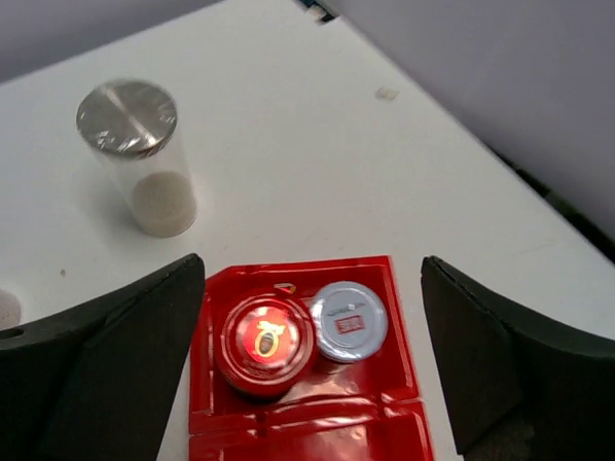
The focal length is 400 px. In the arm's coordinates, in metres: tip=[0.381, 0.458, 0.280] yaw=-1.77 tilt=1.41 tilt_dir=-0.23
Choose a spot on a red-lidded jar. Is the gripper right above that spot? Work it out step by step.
Red-lidded jar: at (265, 352)
Going straight down, the gripper lands at: (287, 340)
Error right in the picture ~ -0.014 m
Error up in the picture ~ -0.008 m
Picture right, in the arm's axes = (cos(yaw), sin(yaw)) = (cos(-1.77), sin(-1.77)) = (-0.198, -0.980)
Picture up, in the arm's axes = (-sin(yaw), cos(yaw)) = (0.980, -0.198)
Move = error right * picture right + error up * picture up = -0.014 * (-0.198, -0.980) + (-0.008) * (0.980, -0.198) = (-0.005, 0.015) m
Target = tip + move = (0.381, 0.458) + (-0.005, 0.015) = (0.376, 0.473) m
Length of the move = sqrt((-0.005)**2 + 0.015**2) = 0.016 m
Lined up (within 0.02 m)? 0.016 < 0.02, so yes
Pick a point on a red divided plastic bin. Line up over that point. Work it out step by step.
Red divided plastic bin: at (360, 410)
Going straight down, the gripper lands at: (287, 340)
Error right in the picture ~ 0.061 m
Error up in the picture ~ -0.035 m
Picture right, in the arm's axes = (cos(yaw), sin(yaw)) = (cos(-1.77), sin(-1.77)) = (-0.198, -0.980)
Picture up, in the arm's axes = (-sin(yaw), cos(yaw)) = (0.980, -0.198)
Move = error right * picture right + error up * picture up = 0.061 * (-0.198, -0.980) + (-0.035) * (0.980, -0.198) = (-0.046, -0.053) m
Target = tip + move = (0.381, 0.458) + (-0.046, -0.053) = (0.335, 0.405) m
Length of the move = sqrt((-0.046)**2 + (-0.053)**2) = 0.070 m
Lined up before moving (within 0.02 m)? 0.070 >= 0.02, so no
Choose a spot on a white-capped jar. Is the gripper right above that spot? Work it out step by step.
White-capped jar: at (127, 120)
Going straight down, the gripper lands at: (287, 340)
Error right in the picture ~ -0.127 m
Error up in the picture ~ 0.145 m
Picture right, in the arm's axes = (cos(yaw), sin(yaw)) = (cos(-1.77), sin(-1.77)) = (-0.198, -0.980)
Picture up, in the arm's axes = (-sin(yaw), cos(yaw)) = (0.980, -0.198)
Move = error right * picture right + error up * picture up = -0.127 * (-0.198, -0.980) + 0.145 * (0.980, -0.198) = (0.167, 0.096) m
Target = tip + move = (0.381, 0.458) + (0.167, 0.096) = (0.548, 0.554) m
Length of the move = sqrt(0.167**2 + 0.096**2) = 0.193 m
Lined up (within 0.02 m)? 0.193 >= 0.02, so no
